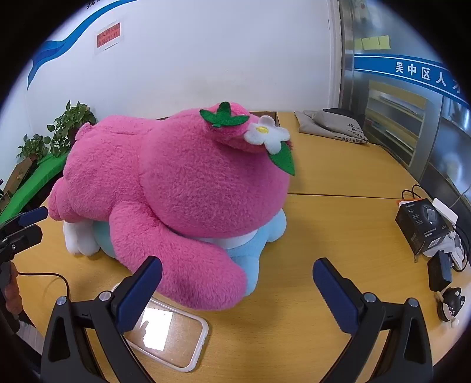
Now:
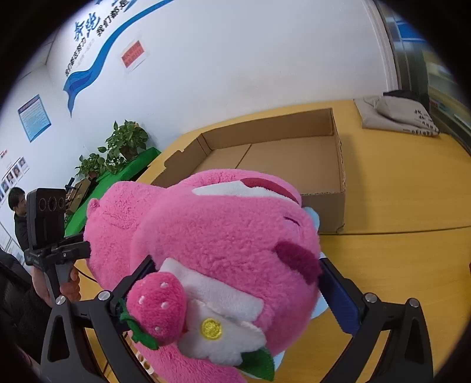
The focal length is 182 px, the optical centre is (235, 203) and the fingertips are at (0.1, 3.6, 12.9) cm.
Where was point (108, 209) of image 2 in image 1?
[112, 125]
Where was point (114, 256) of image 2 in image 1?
[119, 155]
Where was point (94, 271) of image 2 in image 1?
[83, 180]
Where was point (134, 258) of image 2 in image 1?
[149, 148]
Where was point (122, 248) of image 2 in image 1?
[130, 147]
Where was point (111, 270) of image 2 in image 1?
[112, 168]
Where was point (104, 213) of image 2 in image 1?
[107, 128]
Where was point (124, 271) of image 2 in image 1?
[130, 165]
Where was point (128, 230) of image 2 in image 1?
[138, 135]
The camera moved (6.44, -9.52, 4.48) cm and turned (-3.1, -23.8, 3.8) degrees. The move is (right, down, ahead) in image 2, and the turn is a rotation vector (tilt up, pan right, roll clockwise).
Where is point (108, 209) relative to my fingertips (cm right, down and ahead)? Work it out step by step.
Match in image 1: (112, 125)
Lens distortion: noticeable, but triangulation still works here
Without the rotation = (112, 125) rotated by (3.1, 23.8, -3.8) degrees = (196, 132)
Shift in x = 196 - 108 = 88 px
Pixels from centre = 196 - 235 = -39 px
Depth = (focal length × move right - pixels from centre × move ahead) / shift = (182 × 6.44 - (-39) × 4.48) / 88 = (1172.08 - (-174.72)) / 88 = 1346.8 / 88 = 15.3 cm
Right of the camera ≈ -13.0 cm
Down from the camera ≈ 0.6 cm
From the fingertips = (right, down, depth) - fingertips = (-13.0, 0.6, 15.3) - (0.1, 3.6, 12.9) = (-13.1, -3.0, 2.4) cm
Between the fingers? no
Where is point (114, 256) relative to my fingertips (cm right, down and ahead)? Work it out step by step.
Match in image 1: (119, 155)
Lens distortion: too large to triangulate
Estimated depth ≈ 13.2 cm
Right of the camera ≈ -11.0 cm
Down from the camera ≈ 4.8 cm
From the fingertips = (right, down, depth) - fingertips = (-11.0, 4.8, 13.2) - (0.1, 3.6, 12.9) = (-11.1, 1.2, 0.3) cm
Between the fingers? no
